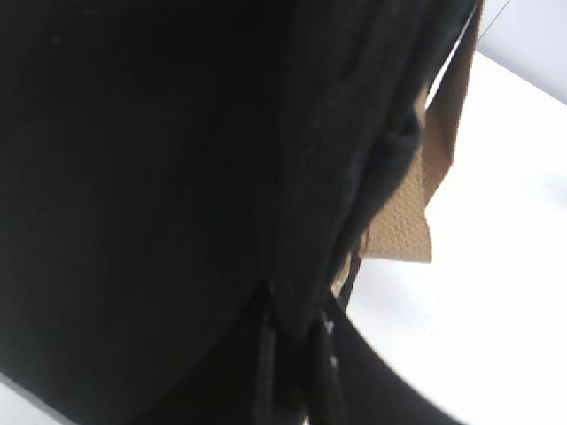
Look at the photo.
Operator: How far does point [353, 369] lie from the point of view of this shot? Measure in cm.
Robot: Around 7.7 cm.
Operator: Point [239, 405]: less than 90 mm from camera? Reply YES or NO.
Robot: YES
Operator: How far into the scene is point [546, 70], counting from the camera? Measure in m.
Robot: Looks like 0.542 m.
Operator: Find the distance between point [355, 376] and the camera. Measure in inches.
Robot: Point [355, 376] sits about 2.9 in away.
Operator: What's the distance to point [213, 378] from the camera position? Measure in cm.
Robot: 7.3 cm.
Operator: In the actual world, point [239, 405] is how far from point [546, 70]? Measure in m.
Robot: Estimated: 0.609 m.
